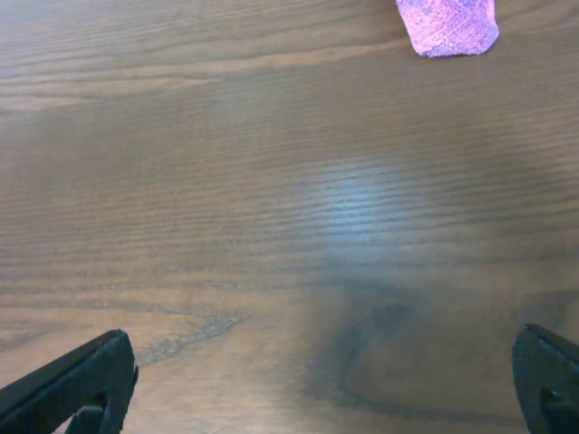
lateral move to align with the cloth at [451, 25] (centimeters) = right 8.7
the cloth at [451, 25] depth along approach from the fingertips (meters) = 0.207
